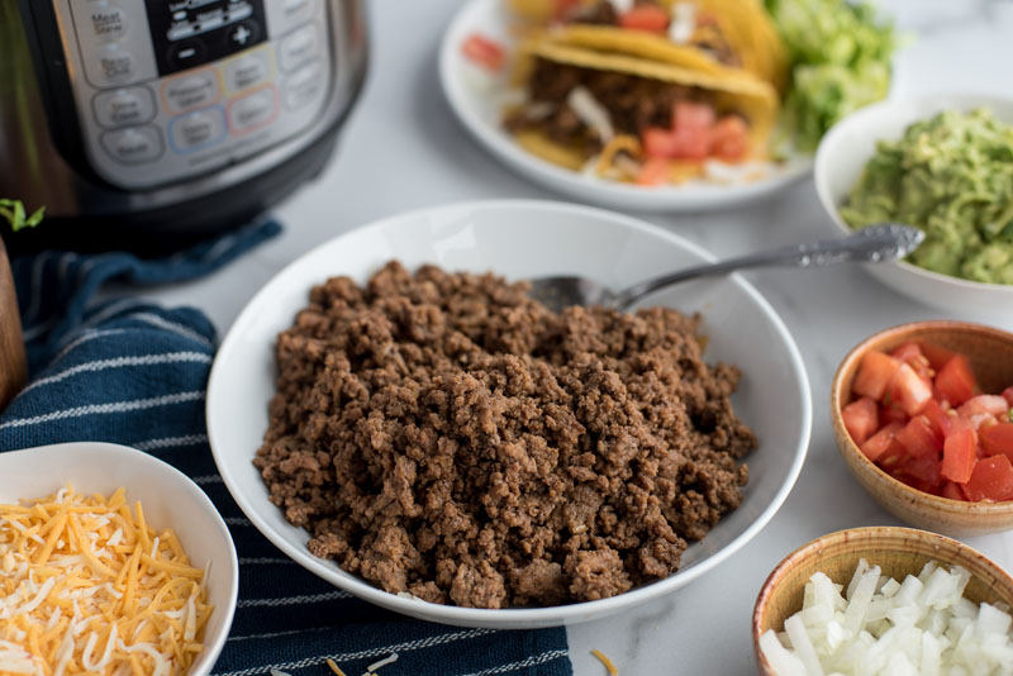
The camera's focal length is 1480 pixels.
Input: what depth is the white ceramic bowl seen at x=522, y=257 at
Output: Depth: 650 mm.
Input: Give the depth of the taco seen at x=636, y=113 relative to the camera.
Output: Estimated at 746 mm.
Input: What's the z-distance of point x=50, y=574 from the camera?
Output: Point x=50, y=574 sits about 504 mm away.
Input: How much more depth does the serving spoon seen at x=786, y=257 have than the cooked ground beef seen at x=497, y=441?
Output: It's 99 mm deeper.
Input: The taco seen at x=636, y=113 to the cooked ground beef seen at x=497, y=441, how far?
Output: 277 mm
Input: is the camera less than 300 mm away from the white bowl of ground beef seen at x=446, y=424
(Y/N)
Output: N
